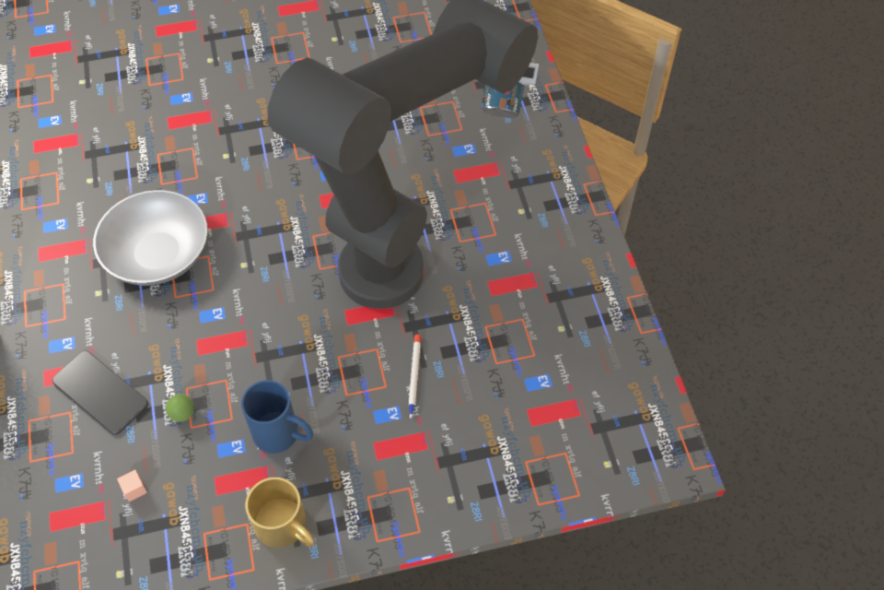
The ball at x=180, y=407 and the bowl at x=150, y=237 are 1 ft apart.
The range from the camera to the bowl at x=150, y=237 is 6 ft.
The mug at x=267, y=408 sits 5 ft from the camera.
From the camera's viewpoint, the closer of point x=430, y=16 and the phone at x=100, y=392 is the phone at x=100, y=392.
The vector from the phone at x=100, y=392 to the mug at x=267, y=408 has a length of 1 ft.
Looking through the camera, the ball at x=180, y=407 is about 5 ft away.
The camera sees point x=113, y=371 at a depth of 6 ft.
